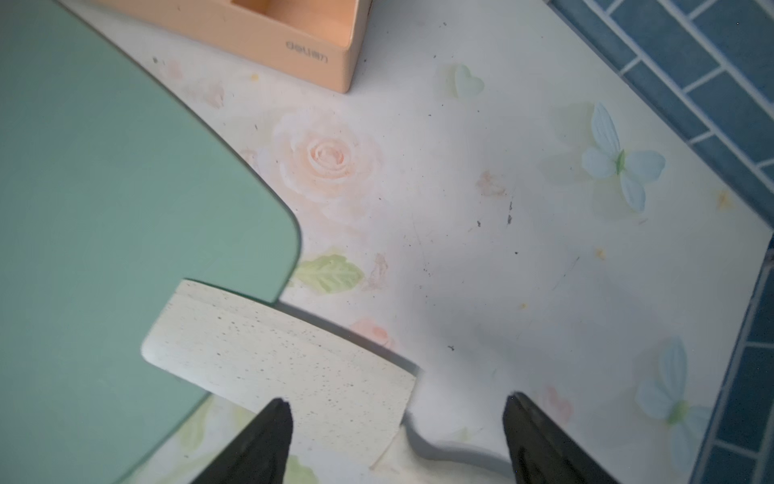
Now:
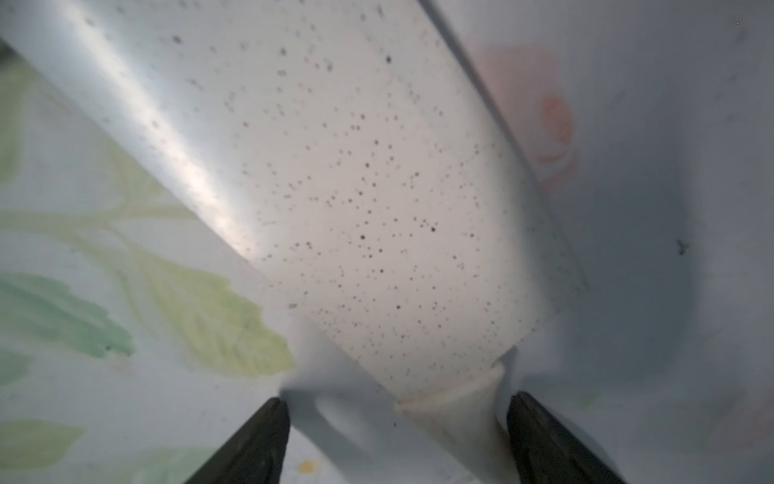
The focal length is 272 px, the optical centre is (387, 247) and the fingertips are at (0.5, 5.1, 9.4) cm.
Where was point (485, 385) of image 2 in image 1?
[399, 438]
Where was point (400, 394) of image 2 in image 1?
[370, 462]
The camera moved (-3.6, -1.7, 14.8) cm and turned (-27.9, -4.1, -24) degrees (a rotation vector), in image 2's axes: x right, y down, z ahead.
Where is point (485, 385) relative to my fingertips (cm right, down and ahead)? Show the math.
Same point in image 1: (399, 438)
Lens distortion: small, but non-square pixels can throw off triangulation
Depth by eye ~ 9.6 cm
Right of the camera ~ 3.5 cm
Down from the camera ~ 4.6 cm
Offset = (right, down, depth) - fingertips = (3.5, 4.6, 9.6) - (0.5, 5.1, 9.4) = (3.0, -0.5, 0.2) cm
If I closed now, would that point be between the fingertips? maybe
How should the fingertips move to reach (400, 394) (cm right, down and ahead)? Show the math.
Same point in image 1: (370, 462)
Lens distortion: small, but non-square pixels can throw off triangulation
Depth by eye ~ 9.9 cm
Right of the camera ~ 0.5 cm
Down from the camera ~ 5.0 cm
Offset = (right, down, depth) - fingertips = (0.5, 5.0, 9.9) - (0.5, 5.1, 9.4) = (0.0, -0.1, 0.5) cm
If I closed now, would that point be between the fingertips? yes
